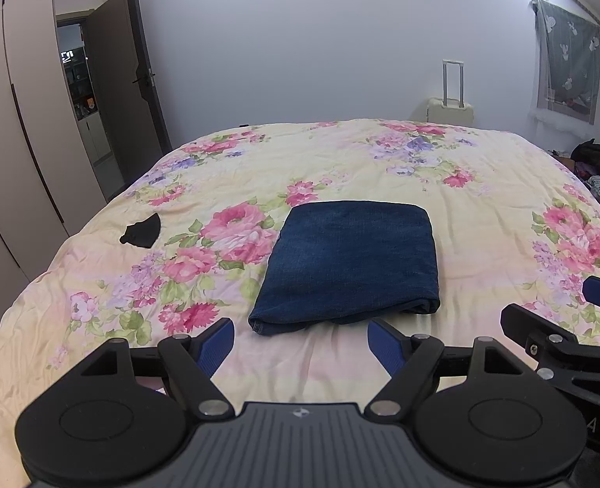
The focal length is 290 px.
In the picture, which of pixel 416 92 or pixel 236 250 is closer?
pixel 236 250

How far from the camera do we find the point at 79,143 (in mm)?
1481

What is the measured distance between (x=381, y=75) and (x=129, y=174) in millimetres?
2589

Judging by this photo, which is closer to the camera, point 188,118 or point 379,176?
point 379,176

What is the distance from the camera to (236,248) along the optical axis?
1.891 feet

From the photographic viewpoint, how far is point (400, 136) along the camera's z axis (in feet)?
3.26

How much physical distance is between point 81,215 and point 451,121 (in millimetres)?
2714

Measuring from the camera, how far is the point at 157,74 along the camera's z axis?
2133 millimetres

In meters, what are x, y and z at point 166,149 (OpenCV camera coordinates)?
(-1.194, -0.855, 2.330)

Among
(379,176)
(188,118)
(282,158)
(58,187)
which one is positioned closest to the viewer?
(379,176)

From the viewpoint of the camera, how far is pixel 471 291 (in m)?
0.41

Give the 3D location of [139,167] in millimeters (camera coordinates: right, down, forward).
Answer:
(-1601, -776, 2536)

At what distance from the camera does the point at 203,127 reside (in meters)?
2.43

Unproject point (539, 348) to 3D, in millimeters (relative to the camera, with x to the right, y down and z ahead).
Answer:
(111, 47, 94)

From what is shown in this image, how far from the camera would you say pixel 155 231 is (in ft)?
2.21

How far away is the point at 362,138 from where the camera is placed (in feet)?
3.28

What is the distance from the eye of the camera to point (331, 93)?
2.09m

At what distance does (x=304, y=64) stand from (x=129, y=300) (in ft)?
7.09

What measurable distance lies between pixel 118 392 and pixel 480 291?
490 mm

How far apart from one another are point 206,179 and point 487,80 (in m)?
2.28

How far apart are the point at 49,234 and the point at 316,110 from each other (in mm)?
2159

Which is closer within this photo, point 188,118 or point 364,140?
point 364,140

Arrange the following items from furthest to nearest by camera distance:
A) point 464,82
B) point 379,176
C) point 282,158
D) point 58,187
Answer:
point 464,82, point 58,187, point 282,158, point 379,176
